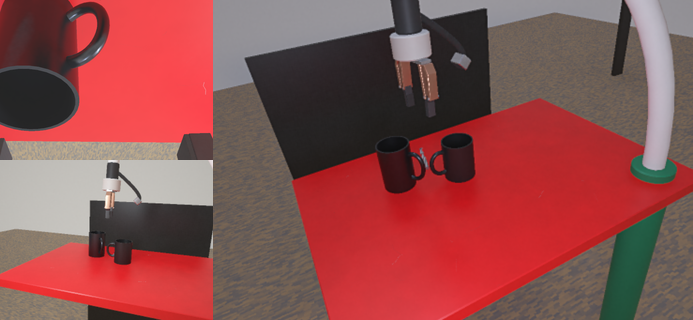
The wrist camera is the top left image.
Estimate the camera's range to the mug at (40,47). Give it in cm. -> 19.8 cm
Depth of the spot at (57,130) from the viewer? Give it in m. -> 0.424 m
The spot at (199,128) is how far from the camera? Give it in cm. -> 45.5 cm
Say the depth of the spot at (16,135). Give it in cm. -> 42.5 cm
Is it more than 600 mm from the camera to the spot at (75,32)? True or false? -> false
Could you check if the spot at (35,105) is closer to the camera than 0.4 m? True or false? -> true
